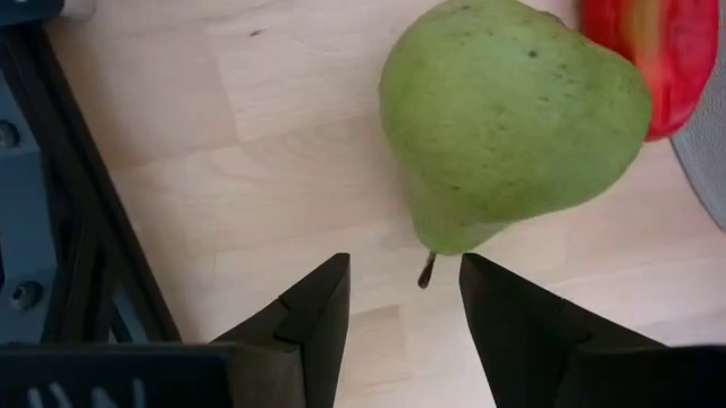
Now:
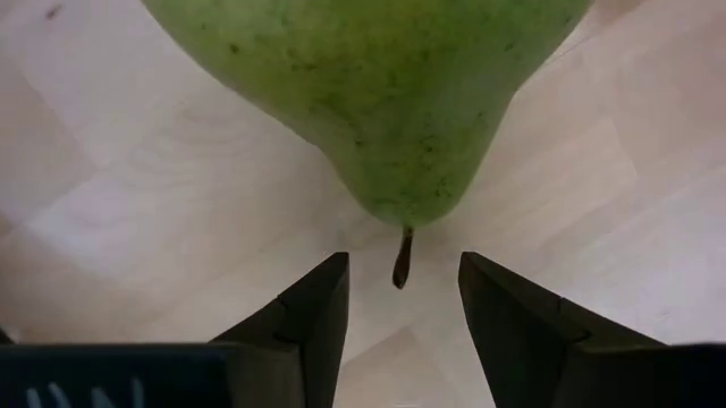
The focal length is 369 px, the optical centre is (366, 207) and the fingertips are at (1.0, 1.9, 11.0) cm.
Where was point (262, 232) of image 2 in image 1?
[330, 221]
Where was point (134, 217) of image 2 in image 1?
[250, 180]
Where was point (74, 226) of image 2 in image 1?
[206, 171]
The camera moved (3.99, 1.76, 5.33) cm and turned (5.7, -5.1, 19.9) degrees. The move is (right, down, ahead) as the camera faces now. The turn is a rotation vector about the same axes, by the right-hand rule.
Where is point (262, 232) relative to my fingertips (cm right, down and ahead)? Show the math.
In image 1: (330, 221)
Lens distortion: small
Corrected for the turn = (330, 221) rotated by (-5.7, 5.1, -19.9) degrees = (375, 263)
Disparity in x = 375 - 262 = 113 px
Pixels from centre = 375 - 366 = 9 px
Depth = (focal length × move right - pixels from centre × move ahead) / disparity = (369 × 3.99 - 9 × 5.33) / 113 = (1472.31 - 47.97) / 113 = 1424.34 / 113 = 12.6 cm
Right of the camera = (x - centre x) × depth / focal length = (262 - 366) × 12.6 / 369 = -3.6 cm
Down from the camera = (y - centre y) × depth / focal length = (232 - 207) × 12.6 / 369 = 0.9 cm
From the fingertips = (right, down, depth) - fingertips = (-3.6, 0.9, 12.6) - (1.0, 1.9, 11.0) = (-4.6, -1.0, 1.6) cm
Would the fingertips close on that exact spot? no
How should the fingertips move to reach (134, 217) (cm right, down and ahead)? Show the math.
In image 1: (250, 180)
Lens distortion: small
Corrected for the turn = (250, 180) rotated by (-5.7, 5.1, -19.9) degrees = (288, 251)
Disparity in x = 288 - 134 = 154 px
Pixels from centre = 288 - 366 = -78 px
Depth = (focal length × move right - pixels from centre × move ahead) / disparity = (369 × 3.99 - (-78) × 5.33) / 154 = (1472.31 - (-415.74)) / 154 = 1888.05 / 154 = 12.3 cm
Right of the camera = (x - centre x) × depth / focal length = (134 - 366) × 12.3 / 369 = -7.7 cm
Down from the camera = (y - centre y) × depth / focal length = (217 - 207) × 12.3 / 369 = 0.3 cm
From the fingertips = (right, down, depth) - fingertips = (-7.7, 0.3, 12.3) - (1.0, 1.9, 11.0) = (-8.7, -1.6, 1.3) cm
Would the fingertips close on that exact spot? no
